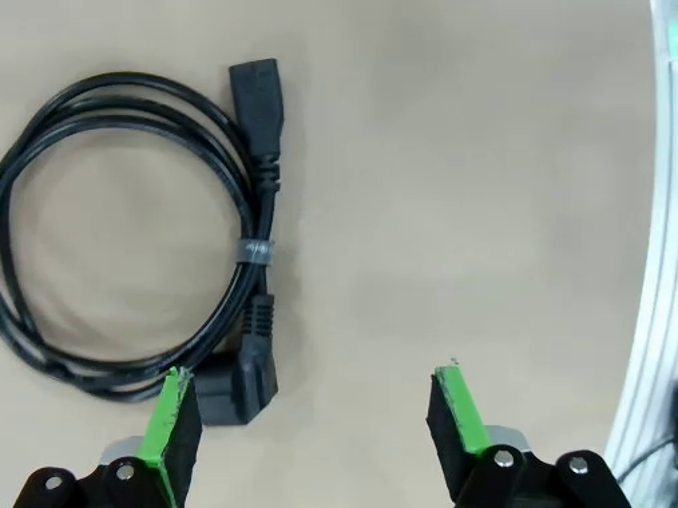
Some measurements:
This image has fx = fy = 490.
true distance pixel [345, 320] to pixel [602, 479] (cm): 16.9
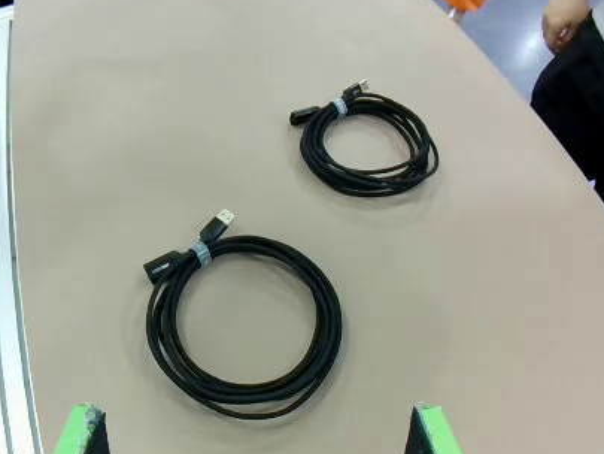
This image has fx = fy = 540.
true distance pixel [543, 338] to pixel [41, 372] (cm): 42.4
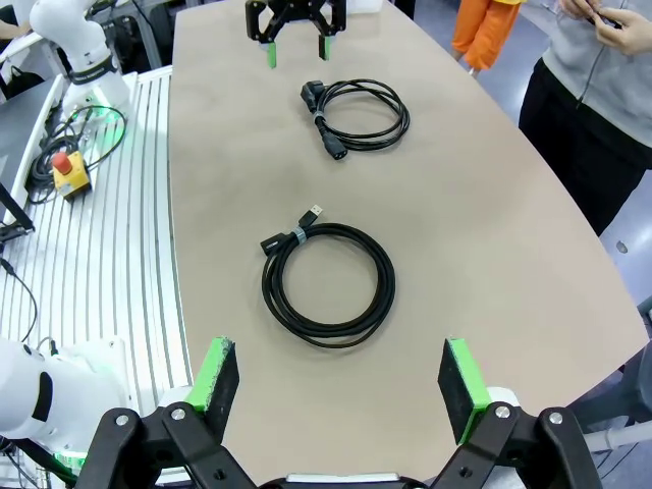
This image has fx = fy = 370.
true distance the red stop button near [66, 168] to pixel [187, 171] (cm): 36.2
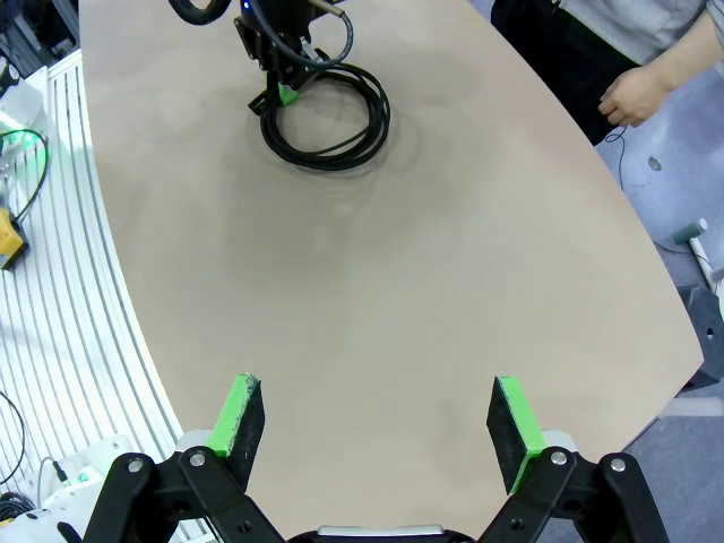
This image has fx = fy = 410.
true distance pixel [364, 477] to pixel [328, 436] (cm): 5.5
